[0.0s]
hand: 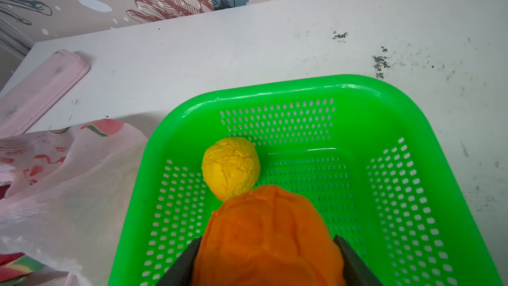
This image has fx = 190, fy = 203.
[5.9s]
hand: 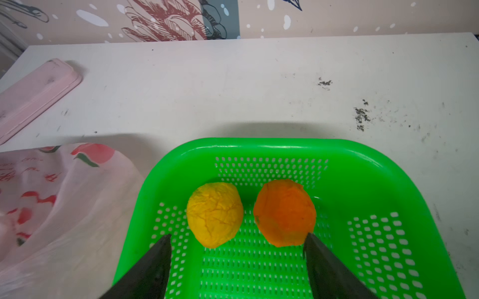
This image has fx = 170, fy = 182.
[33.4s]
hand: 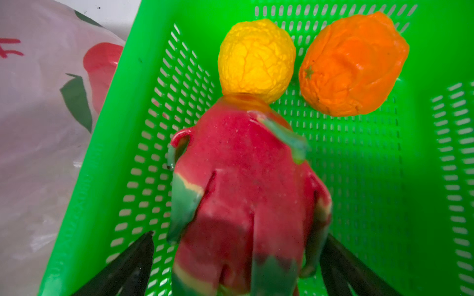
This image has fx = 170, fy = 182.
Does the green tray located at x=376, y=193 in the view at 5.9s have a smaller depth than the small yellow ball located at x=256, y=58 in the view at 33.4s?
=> Nope
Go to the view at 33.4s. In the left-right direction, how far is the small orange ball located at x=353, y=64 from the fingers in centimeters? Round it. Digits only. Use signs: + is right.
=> +8
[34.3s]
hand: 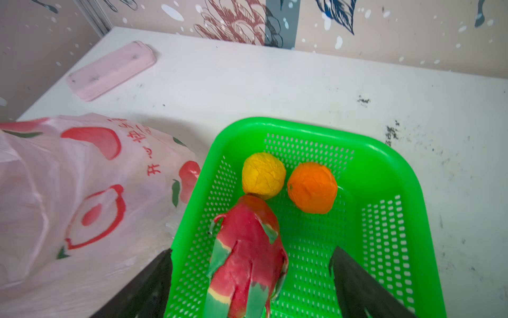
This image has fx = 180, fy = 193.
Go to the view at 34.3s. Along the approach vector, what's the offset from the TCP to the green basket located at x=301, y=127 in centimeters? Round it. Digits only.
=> 18
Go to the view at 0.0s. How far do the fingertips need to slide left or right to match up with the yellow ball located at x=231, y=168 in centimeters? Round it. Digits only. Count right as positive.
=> -4
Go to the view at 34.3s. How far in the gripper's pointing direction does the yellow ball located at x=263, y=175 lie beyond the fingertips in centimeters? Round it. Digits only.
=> 16
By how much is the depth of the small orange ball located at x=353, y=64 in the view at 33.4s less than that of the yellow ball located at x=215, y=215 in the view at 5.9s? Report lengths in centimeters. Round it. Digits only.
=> 7
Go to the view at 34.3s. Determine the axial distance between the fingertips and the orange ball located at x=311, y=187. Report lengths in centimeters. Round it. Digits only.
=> 14
